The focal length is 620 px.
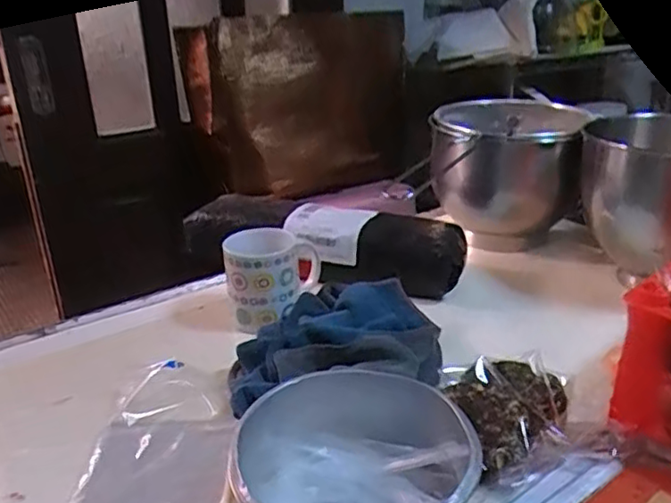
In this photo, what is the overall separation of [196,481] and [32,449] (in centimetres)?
16.3

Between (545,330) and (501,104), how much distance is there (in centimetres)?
43.8

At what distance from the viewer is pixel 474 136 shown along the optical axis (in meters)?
0.827

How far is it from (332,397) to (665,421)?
0.807 feet

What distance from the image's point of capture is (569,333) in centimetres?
70.4

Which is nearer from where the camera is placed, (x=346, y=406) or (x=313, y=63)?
(x=346, y=406)

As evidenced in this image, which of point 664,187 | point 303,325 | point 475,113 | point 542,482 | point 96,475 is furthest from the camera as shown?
point 475,113

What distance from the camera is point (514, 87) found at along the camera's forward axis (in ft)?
5.148

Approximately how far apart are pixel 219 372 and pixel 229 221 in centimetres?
28.9

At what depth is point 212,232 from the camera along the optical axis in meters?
0.896

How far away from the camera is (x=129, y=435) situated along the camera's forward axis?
1.728 ft

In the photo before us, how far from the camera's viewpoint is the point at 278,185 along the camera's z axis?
1.357m

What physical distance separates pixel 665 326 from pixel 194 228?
0.631 m

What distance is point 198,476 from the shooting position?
0.479 meters

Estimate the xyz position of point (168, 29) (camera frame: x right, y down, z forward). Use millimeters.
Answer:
(-432, -572, 1601)

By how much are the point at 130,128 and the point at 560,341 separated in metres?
1.143

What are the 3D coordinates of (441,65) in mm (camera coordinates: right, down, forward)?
(296, -521, 1739)

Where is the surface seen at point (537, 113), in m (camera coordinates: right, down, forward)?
(0.327, -0.223, 1.005)

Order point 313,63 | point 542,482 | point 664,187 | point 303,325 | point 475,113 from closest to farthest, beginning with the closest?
point 542,482 < point 303,325 < point 664,187 < point 475,113 < point 313,63

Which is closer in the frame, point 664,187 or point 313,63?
point 664,187

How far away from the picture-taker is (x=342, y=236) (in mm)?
788

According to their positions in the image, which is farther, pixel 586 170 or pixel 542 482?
pixel 586 170

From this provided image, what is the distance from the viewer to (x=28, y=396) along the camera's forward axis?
593mm
